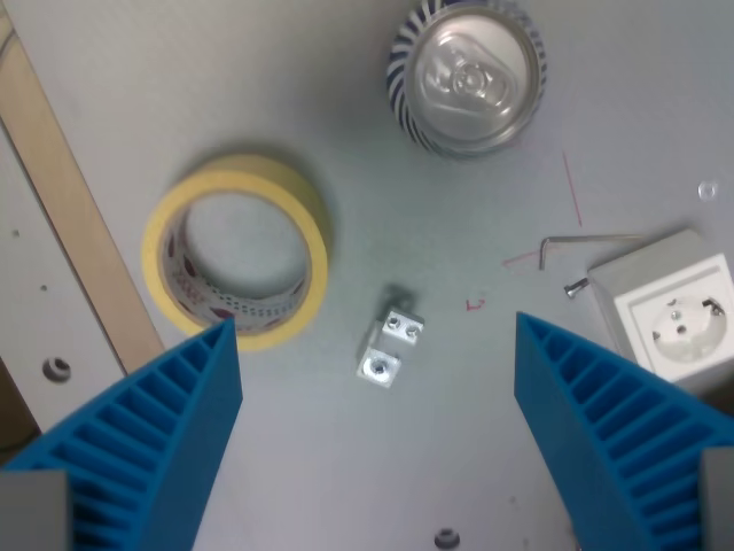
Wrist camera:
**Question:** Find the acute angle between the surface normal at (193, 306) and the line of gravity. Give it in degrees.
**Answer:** 88°

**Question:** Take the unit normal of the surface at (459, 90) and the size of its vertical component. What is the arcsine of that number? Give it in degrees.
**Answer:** 86°

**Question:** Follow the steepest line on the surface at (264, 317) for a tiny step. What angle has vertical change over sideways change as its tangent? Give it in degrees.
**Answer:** 88°

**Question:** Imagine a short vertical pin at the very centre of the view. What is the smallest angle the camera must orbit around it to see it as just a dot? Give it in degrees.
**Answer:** 19°

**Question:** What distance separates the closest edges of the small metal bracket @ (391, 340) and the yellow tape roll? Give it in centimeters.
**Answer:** 4 centimetres

